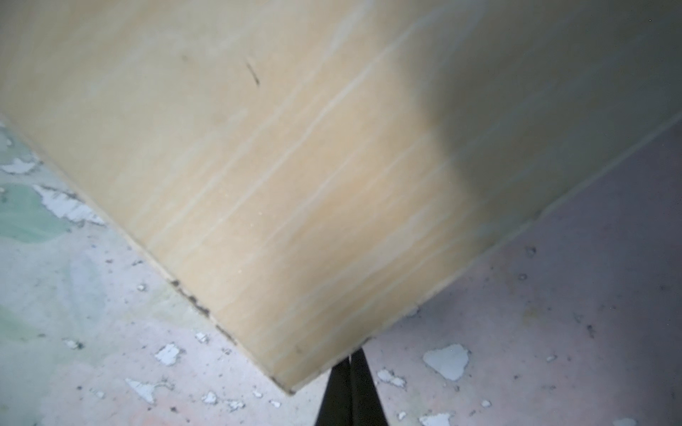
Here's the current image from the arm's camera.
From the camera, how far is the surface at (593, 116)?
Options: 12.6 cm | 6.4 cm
6.4 cm

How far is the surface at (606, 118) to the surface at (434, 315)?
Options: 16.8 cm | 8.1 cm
8.1 cm

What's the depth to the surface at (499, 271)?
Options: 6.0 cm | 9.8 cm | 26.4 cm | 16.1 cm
9.8 cm

